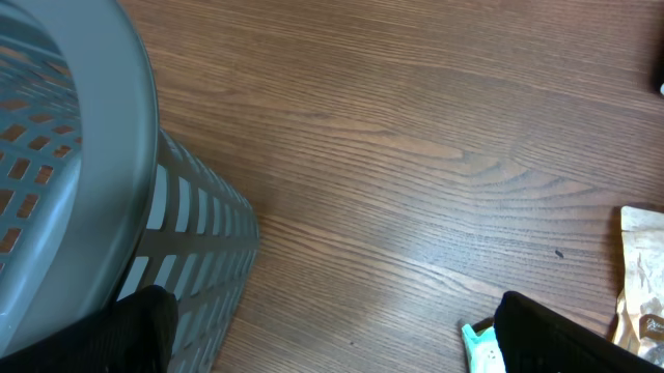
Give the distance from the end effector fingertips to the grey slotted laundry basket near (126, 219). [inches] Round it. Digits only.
2
